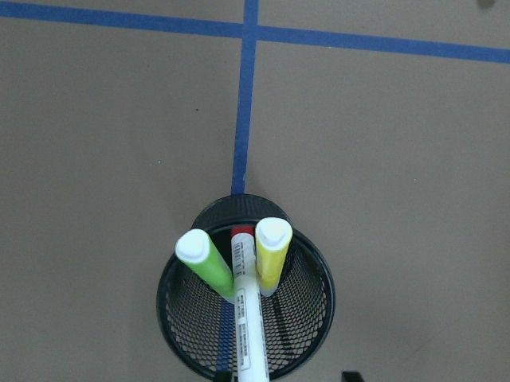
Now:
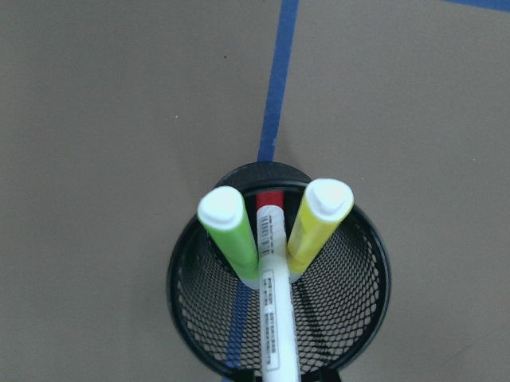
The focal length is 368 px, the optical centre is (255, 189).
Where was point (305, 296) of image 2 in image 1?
[278, 307]
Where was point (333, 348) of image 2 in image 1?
[296, 349]
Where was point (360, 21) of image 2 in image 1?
[307, 72]
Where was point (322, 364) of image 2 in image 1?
[287, 362]
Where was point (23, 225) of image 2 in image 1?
[32, 264]
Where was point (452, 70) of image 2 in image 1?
[388, 106]
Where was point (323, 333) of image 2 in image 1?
[289, 337]
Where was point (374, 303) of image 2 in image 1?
[324, 309]
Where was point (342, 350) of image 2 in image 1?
[302, 350]
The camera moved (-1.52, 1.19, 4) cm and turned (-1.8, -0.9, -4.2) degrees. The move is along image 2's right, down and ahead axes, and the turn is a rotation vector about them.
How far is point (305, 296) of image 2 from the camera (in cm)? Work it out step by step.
Match in image 1: (278, 307)
Lens distortion: small
Corrected for the turn = (278, 307) rotated by (1.8, 0.9, 4.2) degrees = (275, 296)
Disparity in x = 275 - 305 = -30 px
Pixels from centre = 275 - 255 = 20 px
Depth = (focal length × move right - pixels from centre × move ahead) / disparity = (368 × (-1.52) - 20 × 4) / (-30) = (-559.36 - 80) / (-30) = -639.36 / (-30) = 21.3 cm
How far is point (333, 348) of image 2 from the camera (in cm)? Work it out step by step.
Match in image 1: (296, 349)
Lens distortion: small
Corrected for the turn = (296, 349) rotated by (1.8, 0.9, 4.2) degrees = (290, 338)
Disparity in x = 290 - 333 = -43 px
Pixels from centre = 290 - 255 = 35 px
Depth = (focal length × move right - pixels from centre × move ahead) / disparity = (368 × (-1.52) - 35 × 4) / (-43) = (-559.36 - 140) / (-43) = -699.36 / (-43) = 16.3 cm
